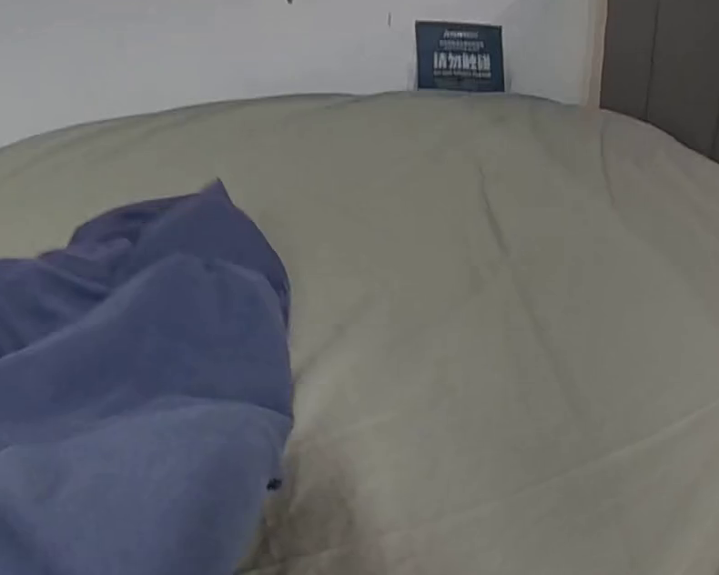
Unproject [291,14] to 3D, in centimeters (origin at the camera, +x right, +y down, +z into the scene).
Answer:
(-8.0, -47.8, 84.4)

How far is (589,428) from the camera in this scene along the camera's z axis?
276 mm

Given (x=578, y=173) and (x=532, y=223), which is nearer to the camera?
(x=532, y=223)

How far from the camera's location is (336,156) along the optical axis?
57.8cm

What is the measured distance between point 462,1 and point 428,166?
545mm

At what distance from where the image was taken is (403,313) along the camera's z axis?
13.46 inches

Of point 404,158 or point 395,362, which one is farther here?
point 404,158

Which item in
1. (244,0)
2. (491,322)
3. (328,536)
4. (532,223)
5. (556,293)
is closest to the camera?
(328,536)

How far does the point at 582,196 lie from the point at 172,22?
687 millimetres

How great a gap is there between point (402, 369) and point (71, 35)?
0.824 meters

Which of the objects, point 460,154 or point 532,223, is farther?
point 460,154

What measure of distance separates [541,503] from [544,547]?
0.90 inches

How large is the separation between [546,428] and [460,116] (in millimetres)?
564

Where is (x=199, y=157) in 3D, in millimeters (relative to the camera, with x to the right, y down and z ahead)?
(-177, -156, 580)

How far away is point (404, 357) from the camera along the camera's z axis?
30.7 cm

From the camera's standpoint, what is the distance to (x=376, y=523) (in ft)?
0.713

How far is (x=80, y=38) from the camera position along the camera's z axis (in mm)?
753

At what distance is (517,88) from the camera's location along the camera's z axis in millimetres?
1005

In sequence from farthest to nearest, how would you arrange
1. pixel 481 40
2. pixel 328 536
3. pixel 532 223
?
pixel 481 40 > pixel 532 223 > pixel 328 536

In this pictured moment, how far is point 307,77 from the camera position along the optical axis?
2.973ft

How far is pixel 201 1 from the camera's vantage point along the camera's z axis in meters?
0.789

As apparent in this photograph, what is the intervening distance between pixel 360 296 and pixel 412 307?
35 millimetres

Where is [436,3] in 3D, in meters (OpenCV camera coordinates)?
(0.179, -0.516, 0.893)
